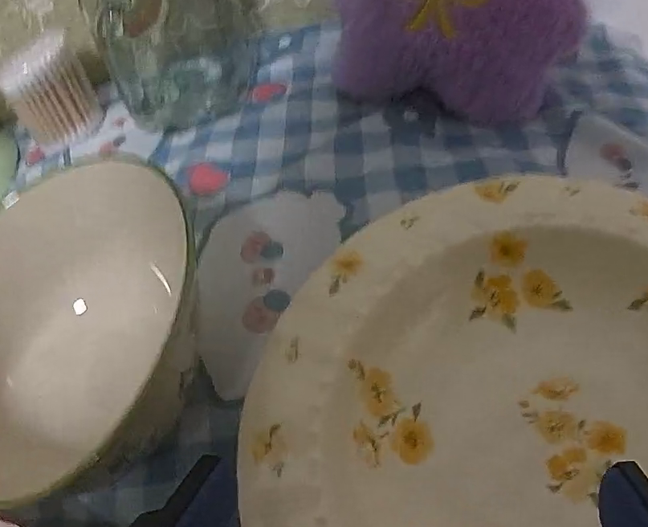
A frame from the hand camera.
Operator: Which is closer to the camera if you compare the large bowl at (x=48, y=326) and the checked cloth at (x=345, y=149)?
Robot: The large bowl.
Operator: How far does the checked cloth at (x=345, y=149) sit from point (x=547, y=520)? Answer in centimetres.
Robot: 19.1 centimetres.
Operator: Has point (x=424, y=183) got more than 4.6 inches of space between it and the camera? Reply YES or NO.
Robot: YES.
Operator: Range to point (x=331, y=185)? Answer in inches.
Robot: 9.2 inches.
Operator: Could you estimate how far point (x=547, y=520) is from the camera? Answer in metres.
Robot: 0.131 metres.
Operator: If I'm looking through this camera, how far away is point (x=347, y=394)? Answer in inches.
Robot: 5.9 inches.
